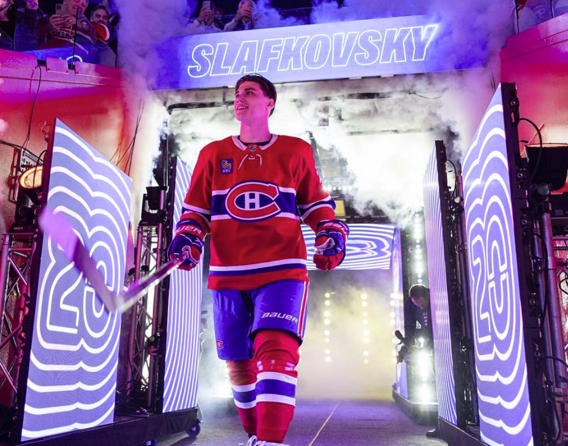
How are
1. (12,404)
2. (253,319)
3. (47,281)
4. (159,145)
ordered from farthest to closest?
1. (159,145)
2. (12,404)
3. (47,281)
4. (253,319)

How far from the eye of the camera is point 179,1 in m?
6.02

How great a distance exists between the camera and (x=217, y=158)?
2236 millimetres

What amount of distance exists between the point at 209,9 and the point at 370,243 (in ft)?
14.2

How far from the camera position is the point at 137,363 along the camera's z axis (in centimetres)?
519

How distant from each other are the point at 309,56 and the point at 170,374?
11.6 feet

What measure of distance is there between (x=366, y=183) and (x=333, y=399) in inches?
173

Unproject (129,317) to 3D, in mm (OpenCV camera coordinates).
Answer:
(-1619, 989, 5367)

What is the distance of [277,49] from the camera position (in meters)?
5.61

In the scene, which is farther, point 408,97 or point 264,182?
point 408,97

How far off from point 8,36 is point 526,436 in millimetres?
5386

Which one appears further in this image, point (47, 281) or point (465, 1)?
point (465, 1)

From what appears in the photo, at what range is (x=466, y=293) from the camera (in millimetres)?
3236

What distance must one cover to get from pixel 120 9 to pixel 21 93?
1.69m

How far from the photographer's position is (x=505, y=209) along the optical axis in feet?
6.79

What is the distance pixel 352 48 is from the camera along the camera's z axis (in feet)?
17.9

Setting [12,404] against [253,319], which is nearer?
[253,319]

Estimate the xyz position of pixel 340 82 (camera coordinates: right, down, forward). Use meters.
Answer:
(0.62, -1.52, 5.55)

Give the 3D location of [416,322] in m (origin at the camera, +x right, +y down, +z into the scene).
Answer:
(1.56, 1.17, 6.00)

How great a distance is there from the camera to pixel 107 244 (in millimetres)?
3164

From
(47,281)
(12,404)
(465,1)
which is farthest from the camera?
(465,1)

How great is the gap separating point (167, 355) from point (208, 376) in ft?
10.2

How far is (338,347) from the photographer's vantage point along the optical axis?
1147 centimetres
